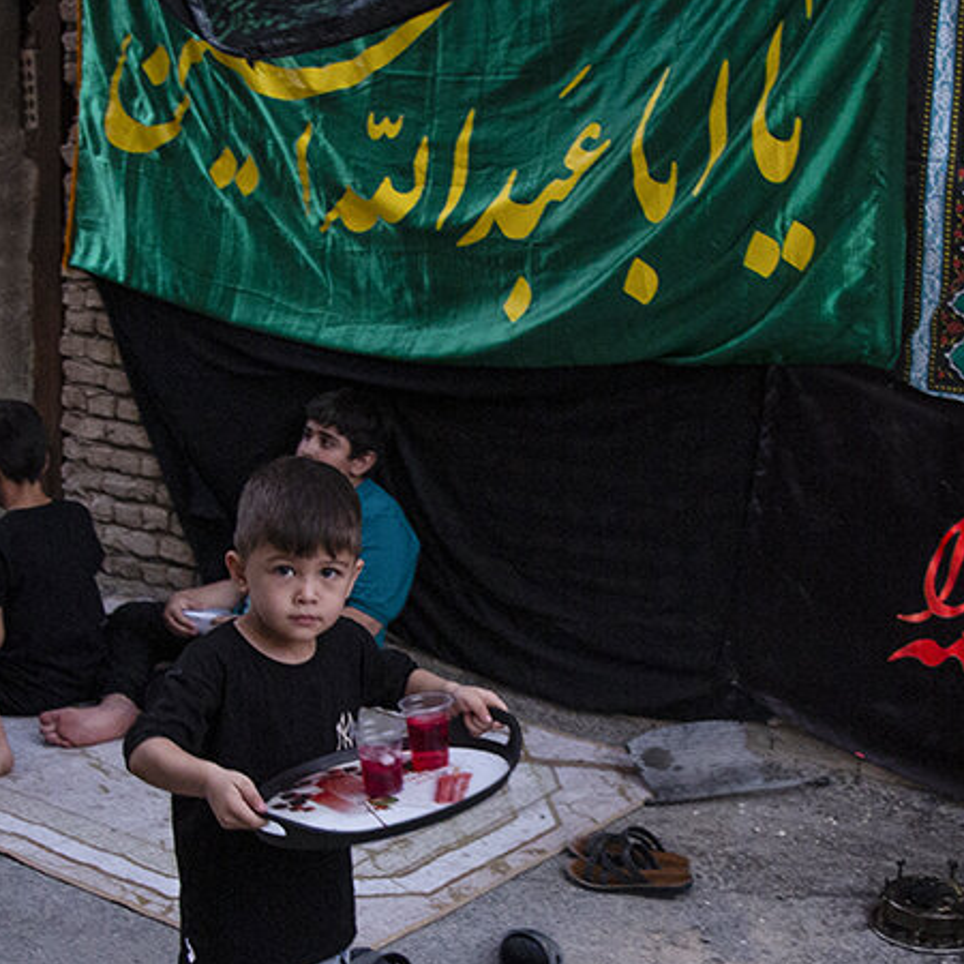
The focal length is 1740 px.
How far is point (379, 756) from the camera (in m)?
2.664
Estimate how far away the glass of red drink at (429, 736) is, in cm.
276.0
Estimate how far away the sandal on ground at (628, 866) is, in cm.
446.9
